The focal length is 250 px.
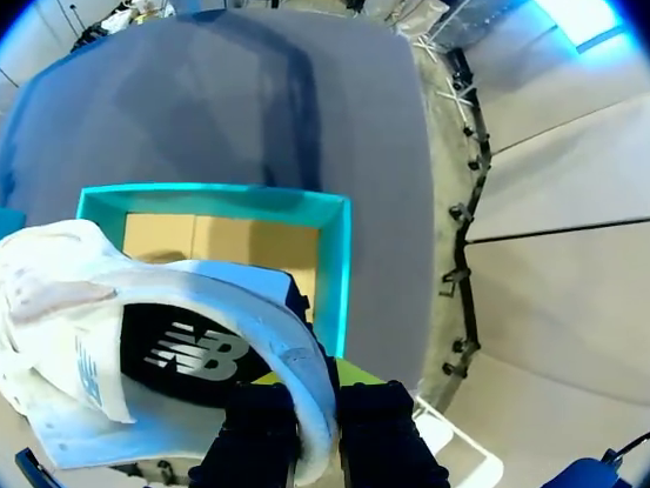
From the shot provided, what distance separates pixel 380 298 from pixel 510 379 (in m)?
1.192

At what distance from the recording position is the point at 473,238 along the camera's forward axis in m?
1.233

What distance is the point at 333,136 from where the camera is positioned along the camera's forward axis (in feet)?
1.476

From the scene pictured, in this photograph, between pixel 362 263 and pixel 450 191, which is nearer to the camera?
pixel 362 263

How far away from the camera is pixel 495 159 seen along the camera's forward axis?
1418 millimetres

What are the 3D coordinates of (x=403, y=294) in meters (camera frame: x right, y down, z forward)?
(0.151, 0.095, 0.451)

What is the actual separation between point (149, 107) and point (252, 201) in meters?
0.374

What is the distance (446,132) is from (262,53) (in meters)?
1.507

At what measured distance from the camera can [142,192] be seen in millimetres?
248

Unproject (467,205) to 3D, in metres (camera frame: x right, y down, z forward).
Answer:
(0.958, -0.278, 1.474)

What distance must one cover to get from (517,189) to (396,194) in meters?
1.109

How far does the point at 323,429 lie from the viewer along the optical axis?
0.069 m

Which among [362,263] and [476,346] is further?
[476,346]

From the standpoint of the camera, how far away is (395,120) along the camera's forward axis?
49.1 centimetres

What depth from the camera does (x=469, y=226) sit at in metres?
1.341

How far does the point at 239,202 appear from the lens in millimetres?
309

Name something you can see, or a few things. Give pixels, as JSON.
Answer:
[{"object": "shoe", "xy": [88, 318]}]

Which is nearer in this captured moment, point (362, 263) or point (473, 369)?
point (362, 263)
